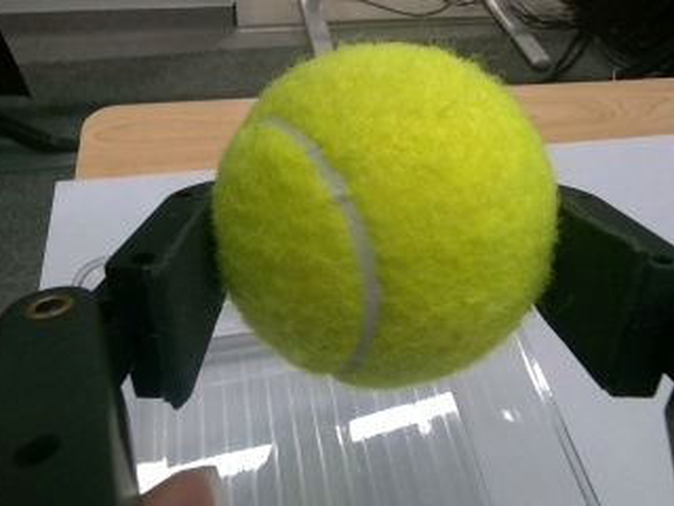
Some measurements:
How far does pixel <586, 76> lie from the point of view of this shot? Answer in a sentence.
Seen from the camera, pixel <586, 76> lies at a depth of 64.2 inches.
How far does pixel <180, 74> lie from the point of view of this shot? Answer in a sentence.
Seen from the camera, pixel <180, 74> lies at a depth of 55.4 inches.
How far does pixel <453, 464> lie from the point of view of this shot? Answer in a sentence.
Seen from the camera, pixel <453, 464> lies at a depth of 8.1 inches.
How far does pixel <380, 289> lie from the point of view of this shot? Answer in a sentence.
Seen from the camera, pixel <380, 289> lies at a depth of 3.0 inches.
